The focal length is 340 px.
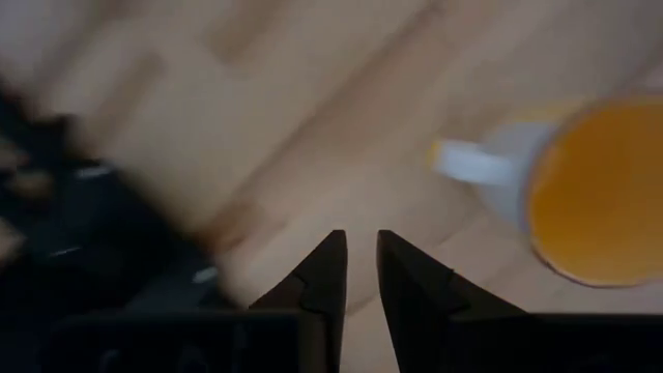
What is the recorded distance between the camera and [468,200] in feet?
0.811

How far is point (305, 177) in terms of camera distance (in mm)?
246

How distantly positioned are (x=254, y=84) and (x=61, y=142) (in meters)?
0.147

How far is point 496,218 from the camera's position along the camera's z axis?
0.820 feet

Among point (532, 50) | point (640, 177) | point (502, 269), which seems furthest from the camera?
point (502, 269)

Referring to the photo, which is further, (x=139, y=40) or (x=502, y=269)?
(x=502, y=269)

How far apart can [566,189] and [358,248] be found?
146 mm

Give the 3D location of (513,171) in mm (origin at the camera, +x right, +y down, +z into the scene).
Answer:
(81, -8, 150)

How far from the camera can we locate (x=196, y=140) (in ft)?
0.792

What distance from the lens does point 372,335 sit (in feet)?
0.912

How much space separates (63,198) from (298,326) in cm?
26.7

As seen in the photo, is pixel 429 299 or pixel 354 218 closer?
pixel 429 299

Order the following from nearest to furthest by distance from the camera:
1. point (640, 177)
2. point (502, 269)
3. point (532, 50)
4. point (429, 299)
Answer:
point (429, 299), point (640, 177), point (532, 50), point (502, 269)

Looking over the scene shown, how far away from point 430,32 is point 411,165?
0.089m

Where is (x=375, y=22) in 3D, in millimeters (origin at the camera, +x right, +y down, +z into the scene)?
(27, -110, 219)

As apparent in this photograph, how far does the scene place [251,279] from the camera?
0.879ft

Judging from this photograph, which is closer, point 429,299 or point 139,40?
point 429,299

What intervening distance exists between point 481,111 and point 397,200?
8.5 cm

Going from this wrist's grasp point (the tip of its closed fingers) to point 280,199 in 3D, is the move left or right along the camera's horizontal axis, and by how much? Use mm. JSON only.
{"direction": "left", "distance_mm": 50}

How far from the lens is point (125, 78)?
23.2 centimetres

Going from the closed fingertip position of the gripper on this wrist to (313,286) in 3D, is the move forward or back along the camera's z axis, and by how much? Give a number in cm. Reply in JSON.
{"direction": "back", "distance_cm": 4.2}

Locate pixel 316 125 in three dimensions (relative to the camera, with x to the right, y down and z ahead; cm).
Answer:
(-1.2, -4.5, 23.7)

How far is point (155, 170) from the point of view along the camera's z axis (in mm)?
248

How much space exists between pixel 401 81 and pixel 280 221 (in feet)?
0.437

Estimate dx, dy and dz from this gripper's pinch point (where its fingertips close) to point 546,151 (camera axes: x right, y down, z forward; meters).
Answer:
(0.081, -0.036, 0.033)

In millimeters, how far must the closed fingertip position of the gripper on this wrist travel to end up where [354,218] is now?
144

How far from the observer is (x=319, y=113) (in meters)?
0.235
